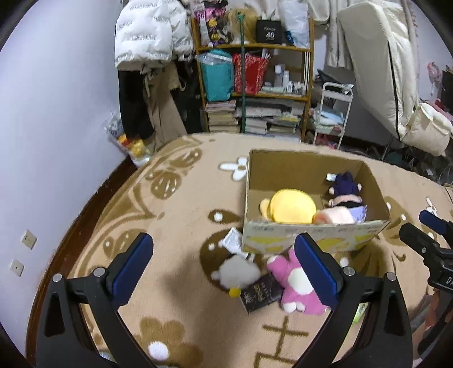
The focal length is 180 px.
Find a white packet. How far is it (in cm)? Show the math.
Position in the image: (231, 241)
Edge pixels: (225, 235), (247, 256)
Apparent span = √((247 - 225)² + (256 - 235)²) = 30 px
Actual span ≈ 5.2 cm
Distance from the camera = focal length × actual span / apparent span = 180 × 5.2 / 30 = 31.2 cm
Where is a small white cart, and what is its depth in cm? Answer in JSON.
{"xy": [337, 113], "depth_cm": 87.3}
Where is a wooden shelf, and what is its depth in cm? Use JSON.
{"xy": [278, 96], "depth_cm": 92.7}
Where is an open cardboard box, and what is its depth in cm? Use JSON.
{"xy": [336, 239], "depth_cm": 21.3}
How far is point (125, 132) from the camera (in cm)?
92.3
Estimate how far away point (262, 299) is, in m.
0.21
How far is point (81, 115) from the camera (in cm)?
70.6
